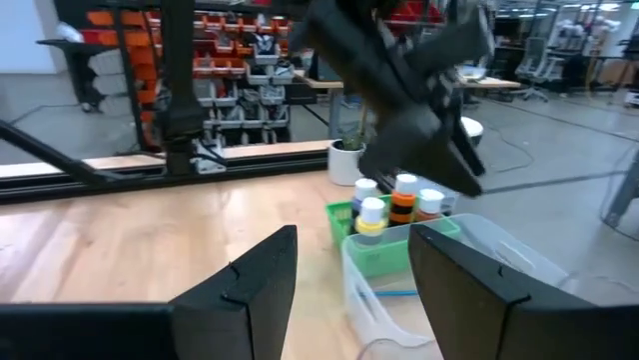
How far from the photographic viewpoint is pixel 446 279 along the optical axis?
0.262 feet

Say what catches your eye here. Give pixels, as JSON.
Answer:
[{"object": "green tray", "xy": [343, 222]}]

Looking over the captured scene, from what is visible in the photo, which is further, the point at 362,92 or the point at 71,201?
the point at 71,201

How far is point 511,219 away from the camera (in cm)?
218.9

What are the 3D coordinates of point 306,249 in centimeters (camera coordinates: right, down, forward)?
(-2.2, 9.5, 45.4)

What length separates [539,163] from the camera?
3101 millimetres

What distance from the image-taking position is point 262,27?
1.992 m

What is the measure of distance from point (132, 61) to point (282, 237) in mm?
2691

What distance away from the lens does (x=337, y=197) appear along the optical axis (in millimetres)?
596

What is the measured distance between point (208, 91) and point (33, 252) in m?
1.830

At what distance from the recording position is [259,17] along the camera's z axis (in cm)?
197.0

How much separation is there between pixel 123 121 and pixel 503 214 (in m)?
2.934

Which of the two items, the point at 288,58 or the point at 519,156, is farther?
the point at 519,156

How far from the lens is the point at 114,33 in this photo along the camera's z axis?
2.184m

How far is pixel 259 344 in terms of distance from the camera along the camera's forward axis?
0.064 m

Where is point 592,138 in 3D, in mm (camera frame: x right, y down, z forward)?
(3227, -513, 3805)

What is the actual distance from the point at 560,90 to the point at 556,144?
2519 mm

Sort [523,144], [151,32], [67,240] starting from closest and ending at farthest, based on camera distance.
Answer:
[67,240]
[151,32]
[523,144]
